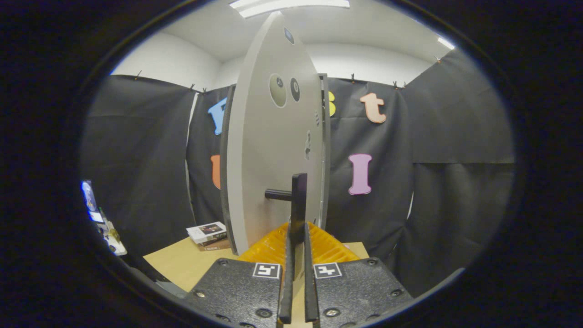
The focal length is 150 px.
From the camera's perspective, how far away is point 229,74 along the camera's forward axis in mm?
892

